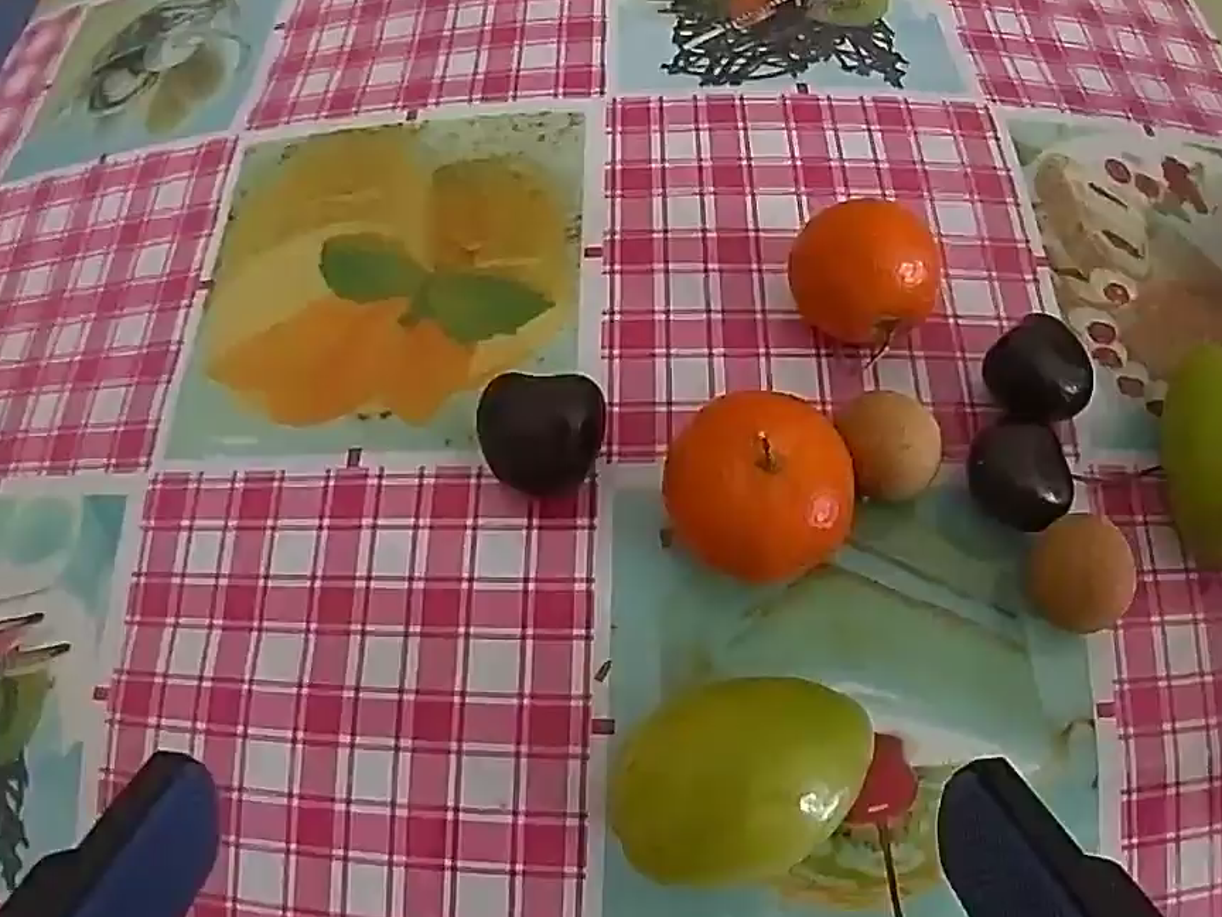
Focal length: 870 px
[INFO] the tangerine near (755, 487) aperture needed: 1.5 inches.
